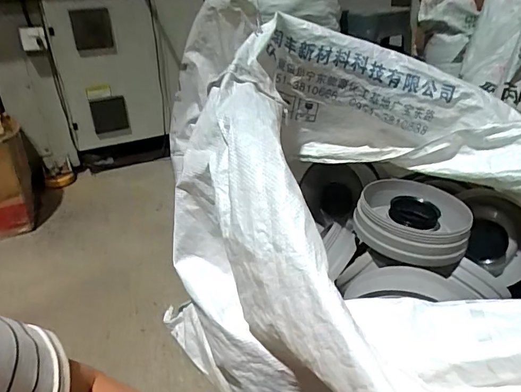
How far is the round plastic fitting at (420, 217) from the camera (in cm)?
61.0
